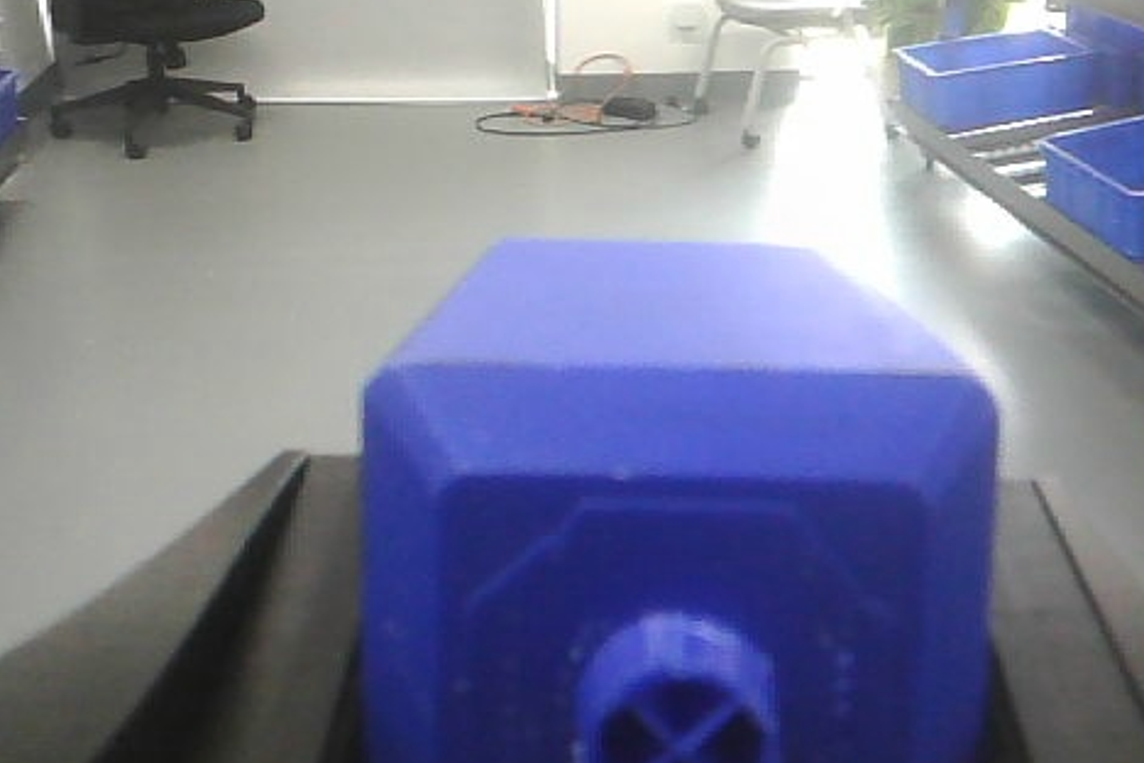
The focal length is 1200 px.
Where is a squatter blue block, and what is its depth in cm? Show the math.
Pixel: (675, 463)
Edge pixels: (363, 579), (992, 585)
Apparent size = sqrt((992 - 363)^2 + (585 - 579)^2) = 629 px
Physical size ≈ 4.2 cm
Depth = focal length * physical size / apparent size = 1200 * 4.2 / 629 = 8.0 cm
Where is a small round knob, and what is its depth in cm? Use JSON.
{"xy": [675, 729], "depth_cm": 7.2}
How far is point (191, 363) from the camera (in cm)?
224.9
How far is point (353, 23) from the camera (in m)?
3.652
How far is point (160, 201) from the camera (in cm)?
300.3
